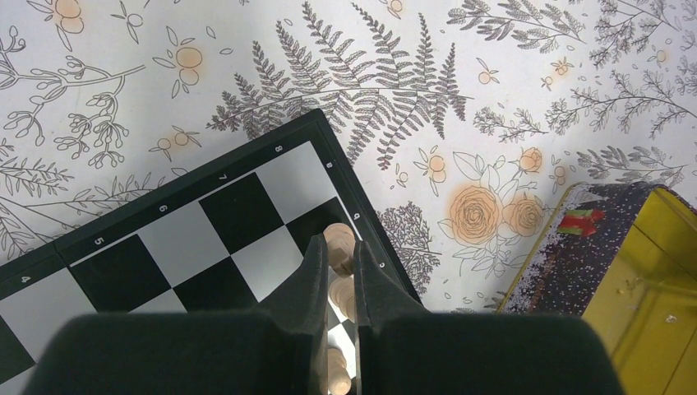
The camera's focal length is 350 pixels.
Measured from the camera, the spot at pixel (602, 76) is 10.1in away.
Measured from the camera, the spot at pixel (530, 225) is 9.7in away.
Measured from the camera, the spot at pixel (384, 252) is 7.9in away.
